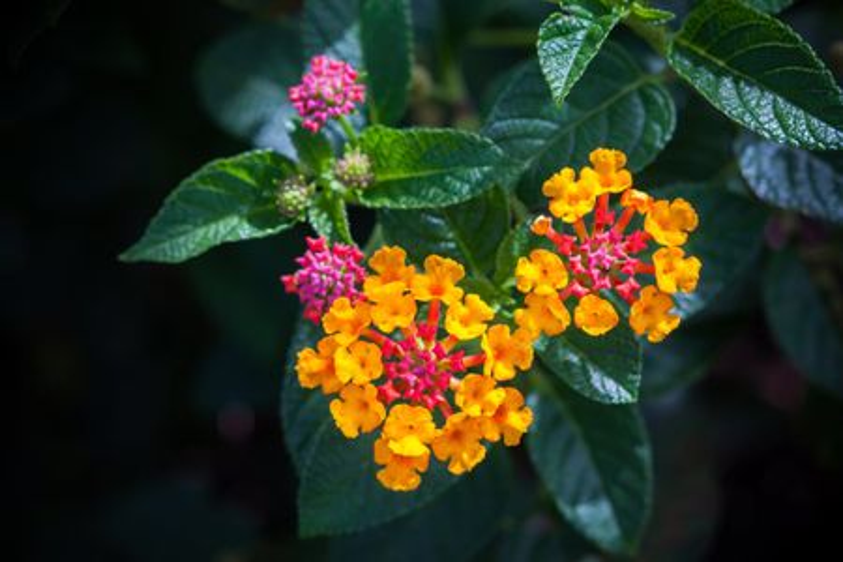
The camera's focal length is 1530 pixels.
Edge to edge, how wide is the magenta flower at (326, 276), in inches? Answer in a sentence. I'd estimate 0.5 inches.
the lantana flower cluster at (416, 366) how wide
(in inches) Answer in a sentence. It measures about 1.8 inches.
